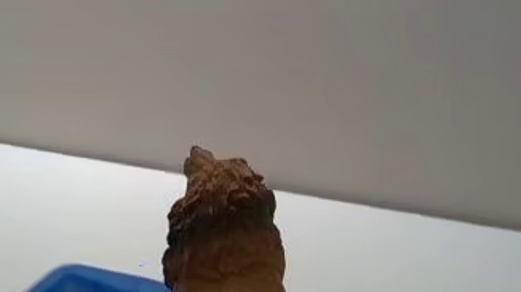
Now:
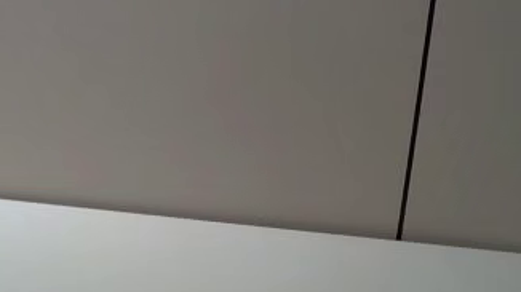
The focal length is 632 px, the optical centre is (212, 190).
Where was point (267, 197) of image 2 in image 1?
[468, 189]
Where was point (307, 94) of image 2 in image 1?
out of view
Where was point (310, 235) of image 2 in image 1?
[517, 234]
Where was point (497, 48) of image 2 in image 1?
out of view
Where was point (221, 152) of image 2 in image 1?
[419, 137]
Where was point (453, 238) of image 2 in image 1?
out of view
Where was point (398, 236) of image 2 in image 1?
out of view
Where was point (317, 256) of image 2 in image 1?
out of view
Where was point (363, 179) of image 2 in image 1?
out of view
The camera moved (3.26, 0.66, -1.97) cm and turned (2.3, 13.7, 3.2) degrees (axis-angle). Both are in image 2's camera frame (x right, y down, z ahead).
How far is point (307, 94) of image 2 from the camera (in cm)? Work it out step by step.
In image 1: out of view, so can't triangulate
Depth by eye: about 52.4 cm
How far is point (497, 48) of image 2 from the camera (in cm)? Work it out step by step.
In image 1: out of view, so can't triangulate
Depth by eye: about 47.6 cm
